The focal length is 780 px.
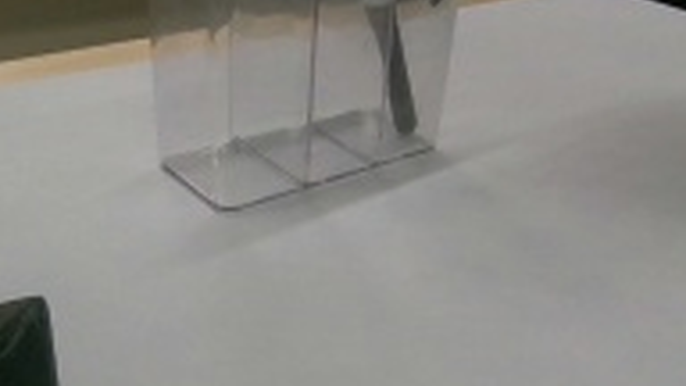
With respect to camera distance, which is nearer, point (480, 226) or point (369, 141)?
point (480, 226)

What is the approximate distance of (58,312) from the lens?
0.843 feet

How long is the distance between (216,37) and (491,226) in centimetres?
13.5

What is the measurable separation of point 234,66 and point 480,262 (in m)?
0.120

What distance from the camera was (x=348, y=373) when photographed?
24.0 centimetres

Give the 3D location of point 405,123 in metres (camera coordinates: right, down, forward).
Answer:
(0.029, -0.032, 0.367)

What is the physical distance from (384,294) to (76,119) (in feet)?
0.658

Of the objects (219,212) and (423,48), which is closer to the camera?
(219,212)

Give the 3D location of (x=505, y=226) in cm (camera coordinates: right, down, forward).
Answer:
(6.9, 1.5, 33.0)

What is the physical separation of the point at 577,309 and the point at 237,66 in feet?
0.504

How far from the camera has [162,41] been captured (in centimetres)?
32.1

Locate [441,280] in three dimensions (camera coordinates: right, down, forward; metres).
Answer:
(0.037, 0.033, 0.290)

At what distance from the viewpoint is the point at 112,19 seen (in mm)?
1610

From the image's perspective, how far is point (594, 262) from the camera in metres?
0.309

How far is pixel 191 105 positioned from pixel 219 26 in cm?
4.2

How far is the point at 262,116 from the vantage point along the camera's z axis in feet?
1.023

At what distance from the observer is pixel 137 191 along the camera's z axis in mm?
334

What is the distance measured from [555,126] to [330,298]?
0.211 m

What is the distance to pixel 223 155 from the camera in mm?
310

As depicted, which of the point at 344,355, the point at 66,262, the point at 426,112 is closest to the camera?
the point at 344,355

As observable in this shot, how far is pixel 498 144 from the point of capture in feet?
1.324

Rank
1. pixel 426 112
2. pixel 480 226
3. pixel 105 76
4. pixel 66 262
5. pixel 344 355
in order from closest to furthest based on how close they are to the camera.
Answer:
pixel 344 355 → pixel 66 262 → pixel 480 226 → pixel 426 112 → pixel 105 76
